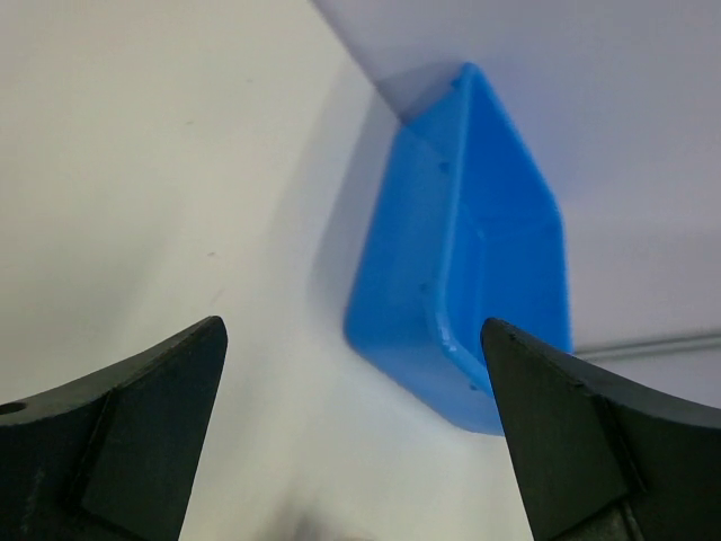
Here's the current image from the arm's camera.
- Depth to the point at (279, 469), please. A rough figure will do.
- 33 cm.
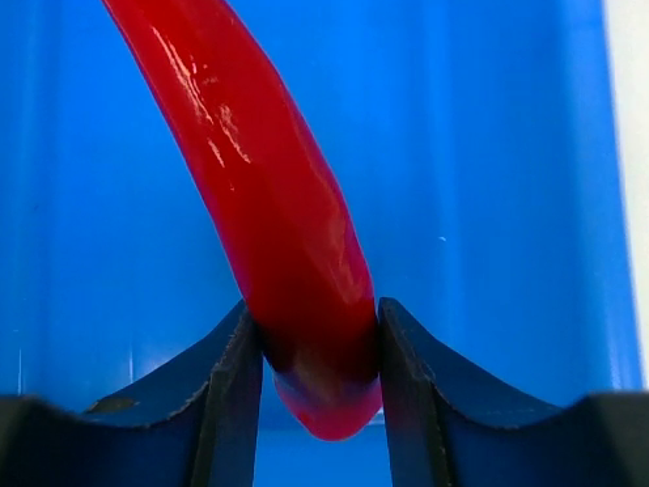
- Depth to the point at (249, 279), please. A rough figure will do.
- 11 cm.
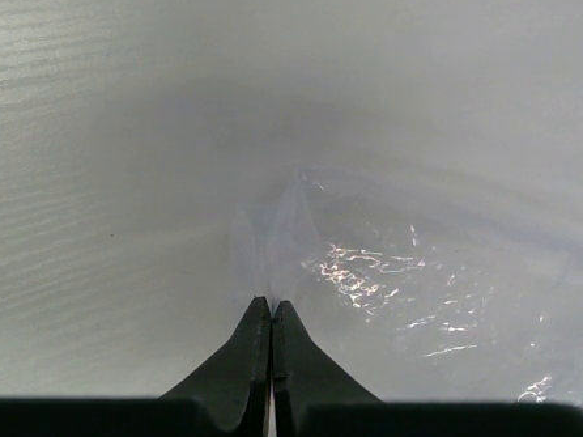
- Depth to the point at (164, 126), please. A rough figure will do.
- 16 cm.
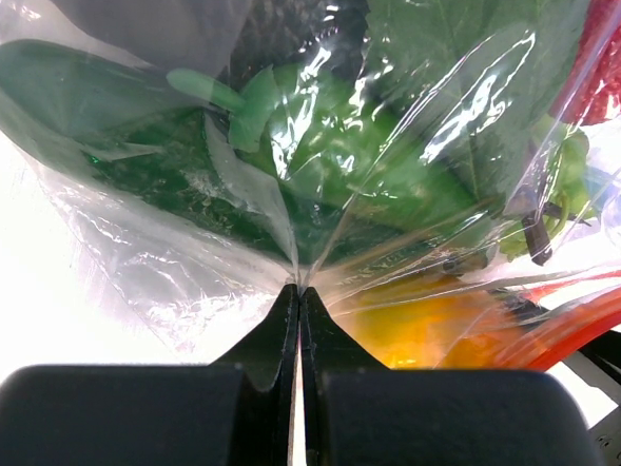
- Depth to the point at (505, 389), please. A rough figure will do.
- 3 cm.
